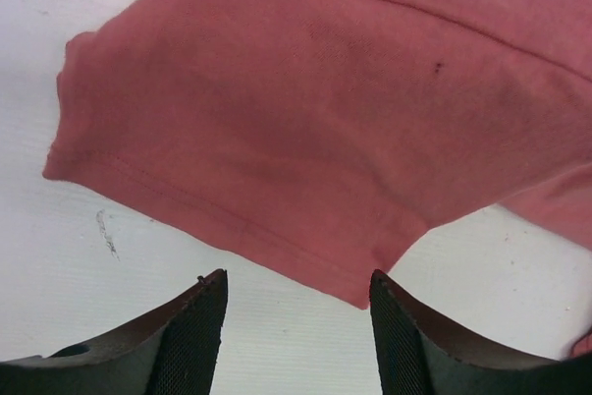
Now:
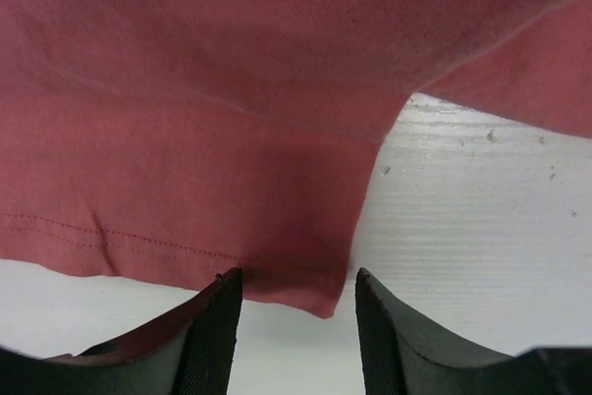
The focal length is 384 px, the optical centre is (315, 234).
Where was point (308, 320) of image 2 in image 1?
[353, 315]
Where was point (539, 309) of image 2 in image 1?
[486, 324]
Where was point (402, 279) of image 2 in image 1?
[418, 292]
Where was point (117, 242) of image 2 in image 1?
[257, 235]
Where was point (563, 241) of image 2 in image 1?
[505, 280]
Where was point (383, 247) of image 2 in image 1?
[414, 268]
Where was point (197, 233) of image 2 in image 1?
[313, 238]
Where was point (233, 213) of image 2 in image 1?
[341, 229]
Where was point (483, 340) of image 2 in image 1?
hidden
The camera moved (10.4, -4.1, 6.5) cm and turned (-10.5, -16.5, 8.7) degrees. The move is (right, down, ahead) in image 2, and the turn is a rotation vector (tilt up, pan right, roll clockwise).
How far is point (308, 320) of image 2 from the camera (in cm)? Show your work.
In image 1: (353, 315)
Lens distortion: small
Corrected for the turn = (353, 315) rotated by (10.5, 16.5, -8.7) degrees = (477, 231)
Disparity in x = 477 - 308 = 169 px
Pixels from centre = 477 - 315 = 162 px
Depth = (focal length * move right - pixels from centre * move ahead) / disparity = (384 * 10.4 - 162 * 6.5) / 169 = (3993.6 - 1053) / 169 = 2940.6 / 169 = 17.4 cm
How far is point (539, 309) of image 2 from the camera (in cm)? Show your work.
In image 1: (486, 324)
Lens distortion: small
Corrected for the turn = (486, 324) rotated by (10.5, 16.5, -8.7) degrees = (646, 222)
Disparity in x = 646 - 539 = 107 px
Pixels from centre = 646 - 315 = 331 px
Depth = (focal length * move right - pixels from centre * move ahead) / disparity = (384 * 10.4 - 331 * 6.5) / 107 = (3993.6 - 2151.5) / 107 = 1842.1 / 107 = 17.2 cm
